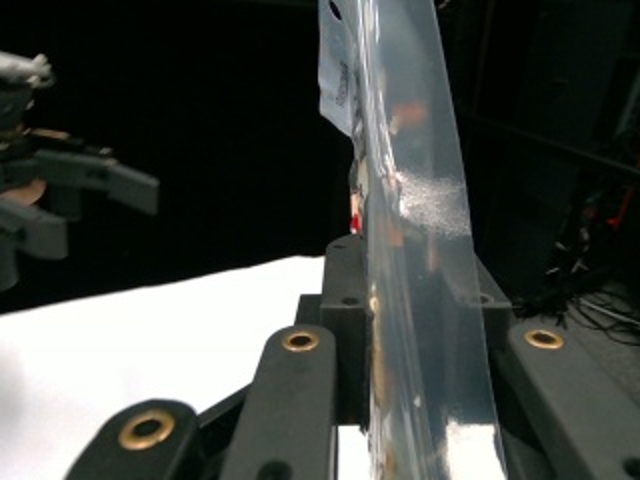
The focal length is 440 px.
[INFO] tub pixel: Can't see any tub.
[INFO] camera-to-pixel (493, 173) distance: 1407 millimetres.
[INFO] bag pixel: (411, 201)
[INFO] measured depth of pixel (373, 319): 77 millimetres.
